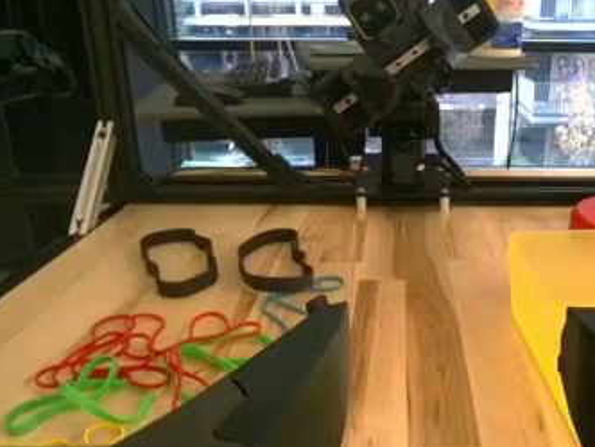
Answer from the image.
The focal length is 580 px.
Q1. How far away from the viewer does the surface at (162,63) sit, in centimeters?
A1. Maybe 72.7 cm.

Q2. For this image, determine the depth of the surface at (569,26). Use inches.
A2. 120.8 in.

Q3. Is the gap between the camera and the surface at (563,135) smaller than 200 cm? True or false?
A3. false

